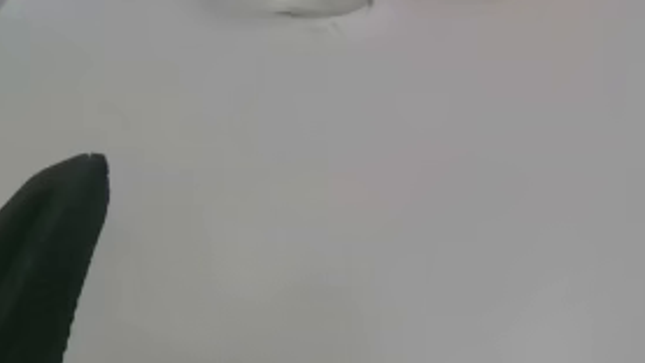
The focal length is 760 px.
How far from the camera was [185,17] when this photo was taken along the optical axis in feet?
1.548

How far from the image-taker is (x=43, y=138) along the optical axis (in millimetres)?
374

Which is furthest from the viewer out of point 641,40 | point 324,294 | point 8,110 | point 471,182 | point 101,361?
point 641,40

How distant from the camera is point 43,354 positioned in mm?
95

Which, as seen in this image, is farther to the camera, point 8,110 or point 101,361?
point 8,110

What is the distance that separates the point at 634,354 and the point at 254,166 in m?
0.183

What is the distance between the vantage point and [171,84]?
0.413 metres

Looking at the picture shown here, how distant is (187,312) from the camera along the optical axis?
0.286 m

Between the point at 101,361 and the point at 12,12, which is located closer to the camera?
the point at 101,361

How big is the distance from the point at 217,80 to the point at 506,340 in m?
0.220

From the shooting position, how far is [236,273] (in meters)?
0.303

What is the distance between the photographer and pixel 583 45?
0.457 metres

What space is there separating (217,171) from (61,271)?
0.255 metres

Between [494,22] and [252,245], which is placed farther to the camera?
[494,22]

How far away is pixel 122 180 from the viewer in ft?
1.141

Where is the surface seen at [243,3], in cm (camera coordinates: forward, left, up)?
(49.0, 5.1, 11.3)

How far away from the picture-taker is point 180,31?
0.459 m

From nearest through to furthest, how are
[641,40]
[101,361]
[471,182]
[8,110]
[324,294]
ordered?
[101,361]
[324,294]
[471,182]
[8,110]
[641,40]

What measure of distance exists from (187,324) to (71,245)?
18.3cm

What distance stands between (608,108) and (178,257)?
24.3 centimetres

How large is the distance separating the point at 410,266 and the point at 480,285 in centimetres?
2.9

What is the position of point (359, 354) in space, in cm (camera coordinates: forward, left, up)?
(27.2, -1.4, -6.3)

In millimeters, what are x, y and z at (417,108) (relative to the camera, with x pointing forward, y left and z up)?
(401, -50, 38)
